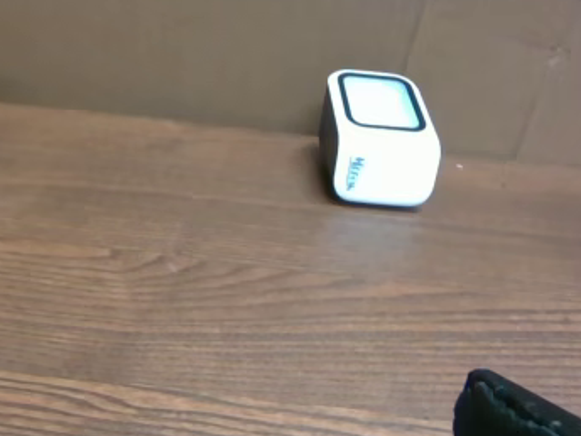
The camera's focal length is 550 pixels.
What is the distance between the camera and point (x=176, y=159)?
529 mm.
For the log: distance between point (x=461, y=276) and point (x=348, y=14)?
293 mm.
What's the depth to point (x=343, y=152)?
485 mm.
